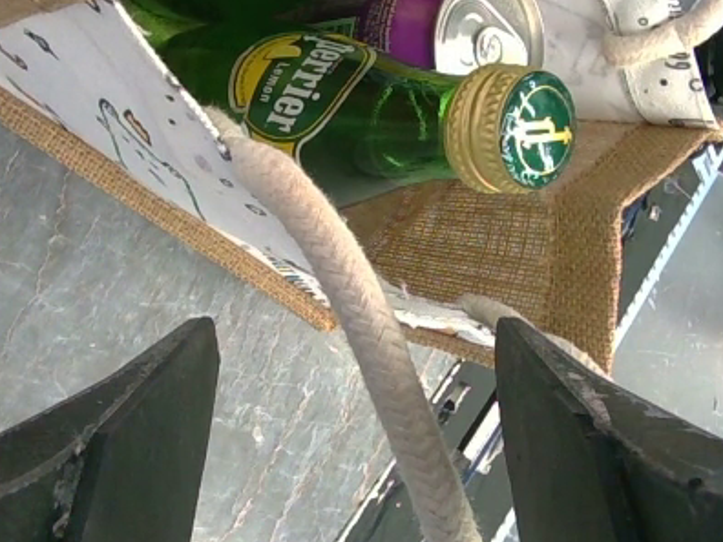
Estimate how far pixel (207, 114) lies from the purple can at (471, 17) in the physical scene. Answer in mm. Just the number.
123
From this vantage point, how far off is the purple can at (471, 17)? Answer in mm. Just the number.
229
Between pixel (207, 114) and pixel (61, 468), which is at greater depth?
pixel (207, 114)
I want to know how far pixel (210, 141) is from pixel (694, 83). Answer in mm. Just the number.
186
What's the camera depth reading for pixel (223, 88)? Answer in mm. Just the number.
201
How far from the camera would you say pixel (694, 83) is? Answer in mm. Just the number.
245
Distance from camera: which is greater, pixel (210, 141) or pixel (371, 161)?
pixel (371, 161)
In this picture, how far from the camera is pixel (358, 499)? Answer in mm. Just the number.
394
